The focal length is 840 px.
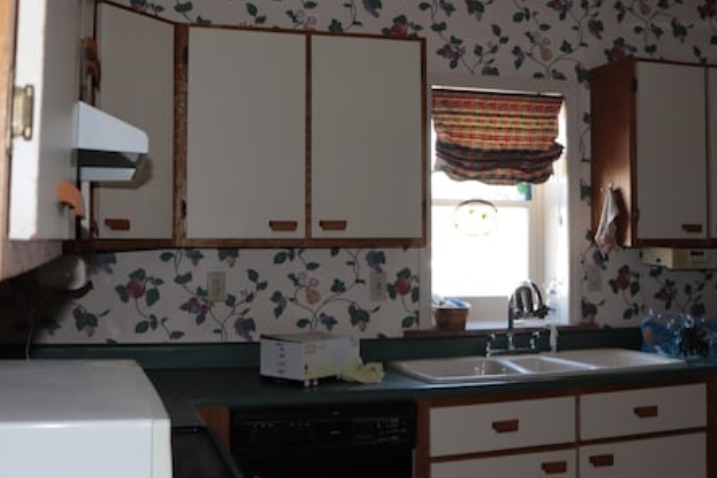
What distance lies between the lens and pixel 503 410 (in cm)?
279

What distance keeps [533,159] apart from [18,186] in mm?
3014

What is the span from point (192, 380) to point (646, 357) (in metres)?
1.80

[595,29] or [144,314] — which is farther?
[595,29]

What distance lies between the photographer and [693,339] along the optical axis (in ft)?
11.1

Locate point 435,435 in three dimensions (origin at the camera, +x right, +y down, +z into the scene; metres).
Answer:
(0.25, 0.63, 2.70)

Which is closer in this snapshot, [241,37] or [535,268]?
[241,37]

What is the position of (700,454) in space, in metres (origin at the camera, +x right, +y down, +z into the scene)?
(1.27, 0.80, 3.13)

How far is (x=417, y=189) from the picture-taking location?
9.87 ft

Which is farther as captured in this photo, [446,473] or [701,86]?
[701,86]

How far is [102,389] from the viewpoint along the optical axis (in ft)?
3.63

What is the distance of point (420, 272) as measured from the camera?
335 centimetres

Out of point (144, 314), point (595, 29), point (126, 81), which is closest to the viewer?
point (126, 81)

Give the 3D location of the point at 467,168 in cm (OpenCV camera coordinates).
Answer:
(45, -29, 347)

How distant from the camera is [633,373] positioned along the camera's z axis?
2991 millimetres

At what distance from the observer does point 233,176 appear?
9.28 feet

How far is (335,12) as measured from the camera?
326 centimetres

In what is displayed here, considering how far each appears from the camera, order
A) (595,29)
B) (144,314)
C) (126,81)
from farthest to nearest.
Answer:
(595,29), (144,314), (126,81)

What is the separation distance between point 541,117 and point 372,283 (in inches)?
41.5

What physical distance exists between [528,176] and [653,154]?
1.68ft

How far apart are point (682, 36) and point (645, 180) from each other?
88 cm

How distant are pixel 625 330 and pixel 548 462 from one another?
0.99 meters

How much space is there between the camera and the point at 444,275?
3.56m
